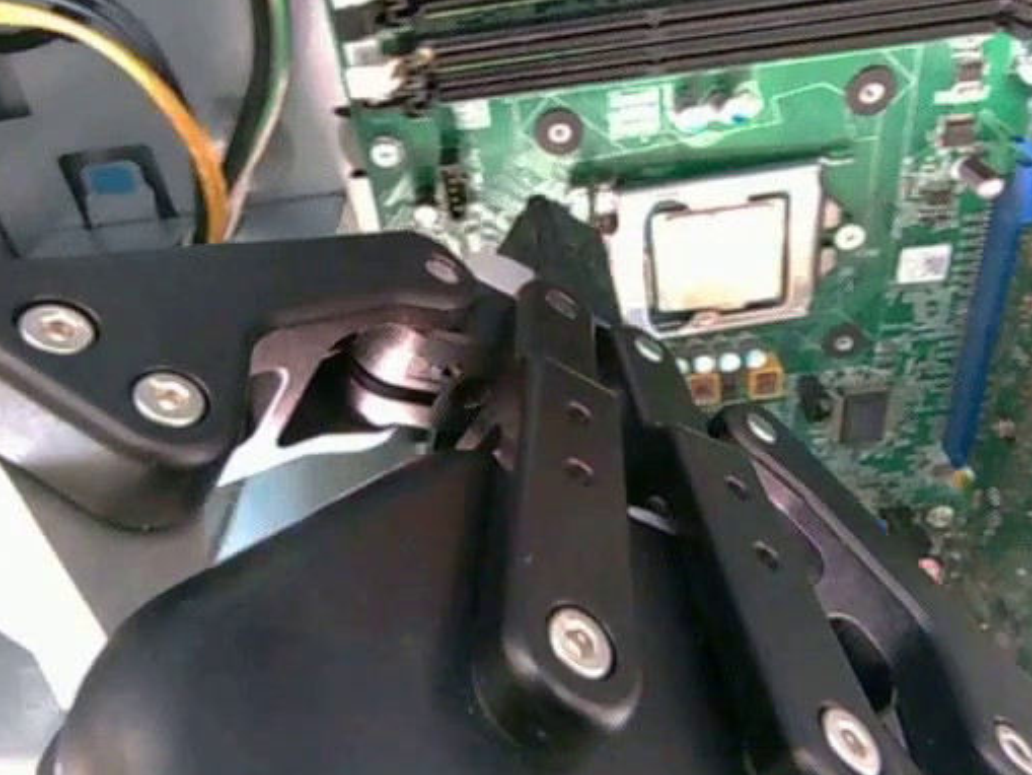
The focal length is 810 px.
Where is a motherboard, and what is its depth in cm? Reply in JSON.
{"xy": [814, 59], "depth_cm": 18.8}
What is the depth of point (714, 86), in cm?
19.2
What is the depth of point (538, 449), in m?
0.086
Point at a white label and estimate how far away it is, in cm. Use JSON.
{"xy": [923, 266], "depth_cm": 21.8}
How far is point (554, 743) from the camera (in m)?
0.062
